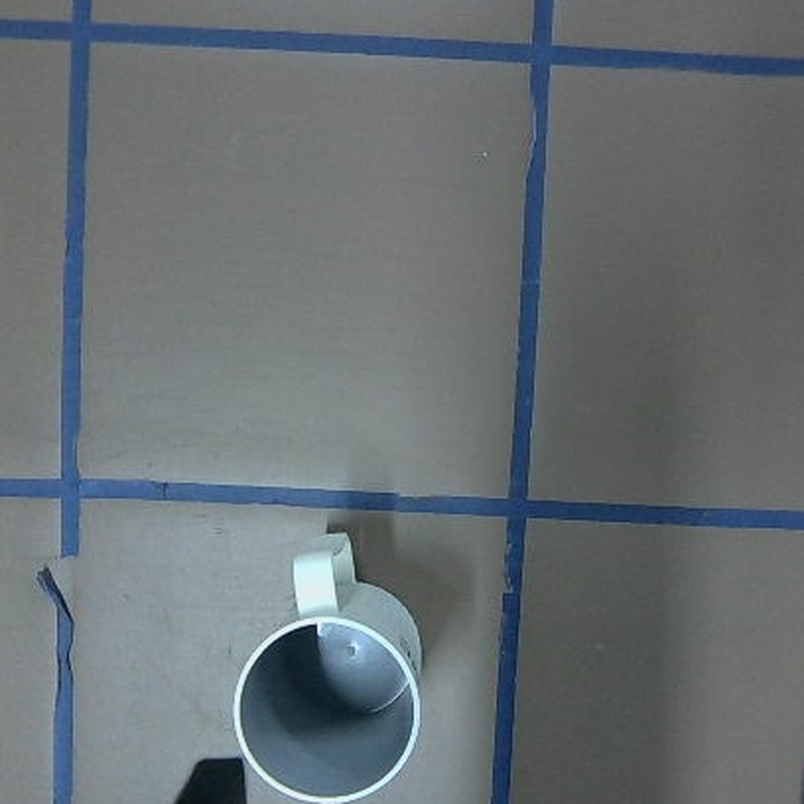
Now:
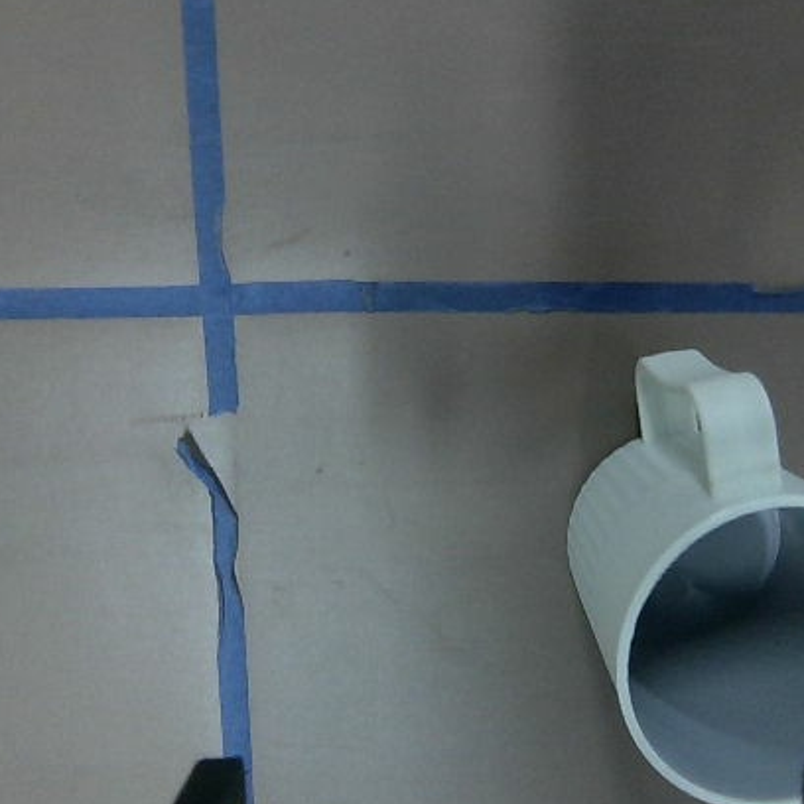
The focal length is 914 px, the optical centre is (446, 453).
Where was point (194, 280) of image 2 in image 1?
[57, 476]
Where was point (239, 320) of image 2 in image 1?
[83, 501]
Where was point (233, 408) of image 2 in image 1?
[75, 554]
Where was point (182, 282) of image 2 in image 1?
[50, 477]
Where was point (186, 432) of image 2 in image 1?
[45, 567]
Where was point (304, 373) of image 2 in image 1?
[120, 534]
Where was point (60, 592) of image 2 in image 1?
out of view
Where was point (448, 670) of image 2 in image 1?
[203, 733]
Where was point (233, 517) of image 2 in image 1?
[70, 622]
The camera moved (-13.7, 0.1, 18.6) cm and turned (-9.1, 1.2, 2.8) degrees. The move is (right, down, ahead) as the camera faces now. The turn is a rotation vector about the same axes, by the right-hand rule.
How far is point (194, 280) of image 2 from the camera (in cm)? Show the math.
Same point in image 1: (57, 476)
Lens distortion: small
Without the rotation = (57, 476) rotated by (9.1, -1.2, -2.8) degrees = (29, 350)
Shift in x = 29 − 194 = -165 px
Pixels from centre = 29 − 446 = -417 px
Depth = (focal length × move right − pixels from centre × move ahead) / shift = (914 × (-13.7) − (-417) × 18.6) / (-165) = (-12521.8 − (-7756.2)) / (-165) = -4765.6 / (-165) = 28.9 cm
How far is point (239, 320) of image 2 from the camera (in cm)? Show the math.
Same point in image 1: (83, 501)
Lens distortion: small
Without the rotation = (83, 501) rotated by (9.1, -1.2, -2.8) degrees = (59, 374)
Shift in x = 59 − 239 = -180 px
Pixels from centre = 59 − 446 = -387 px
Depth = (focal length × move right − pixels from centre × move ahead) / shift = (914 × (-13.7) − (-387) × 18.6) / (-180) = (-12521.8 − (-7198.2)) / (-180) = -5323.6 / (-180) = 29.6 cm
